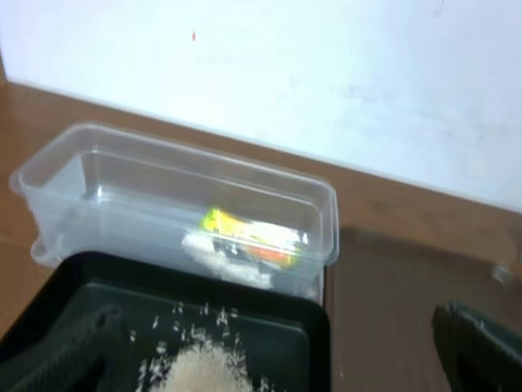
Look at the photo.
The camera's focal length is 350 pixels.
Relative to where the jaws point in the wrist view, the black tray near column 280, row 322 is two hundred eighteen millimetres down.
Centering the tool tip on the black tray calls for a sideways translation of one millimetre to the right.
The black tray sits three hundred eighty-two millimetres from the camera.
